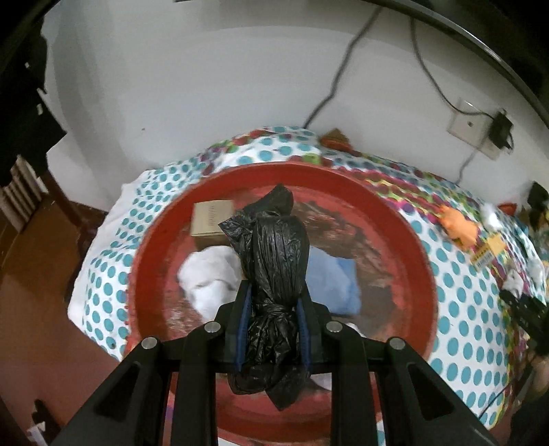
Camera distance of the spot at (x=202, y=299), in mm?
Its depth is about 153 mm.
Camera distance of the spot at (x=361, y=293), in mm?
Its depth is about 211 mm.
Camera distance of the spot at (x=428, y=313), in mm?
Its depth is about 165 mm.
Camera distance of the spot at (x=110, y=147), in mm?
Its depth is about 538 mm.
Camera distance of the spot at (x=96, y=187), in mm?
Its depth is about 762 mm.
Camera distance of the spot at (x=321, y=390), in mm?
Its depth is about 150 mm.
